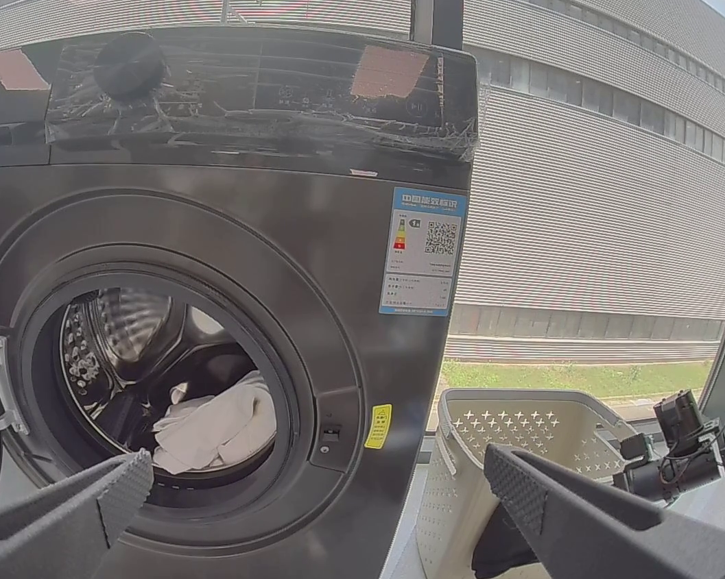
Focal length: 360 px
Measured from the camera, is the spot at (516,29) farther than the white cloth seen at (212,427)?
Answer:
Yes.
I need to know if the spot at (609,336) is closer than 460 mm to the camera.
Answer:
No.
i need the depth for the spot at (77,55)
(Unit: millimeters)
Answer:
Maybe 215 mm.
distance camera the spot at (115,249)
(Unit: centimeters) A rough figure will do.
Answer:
The camera is 28 cm from the spot at (115,249).
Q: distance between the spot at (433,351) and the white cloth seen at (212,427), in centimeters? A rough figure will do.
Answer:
Just about 33 cm.
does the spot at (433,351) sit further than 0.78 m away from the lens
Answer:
No.
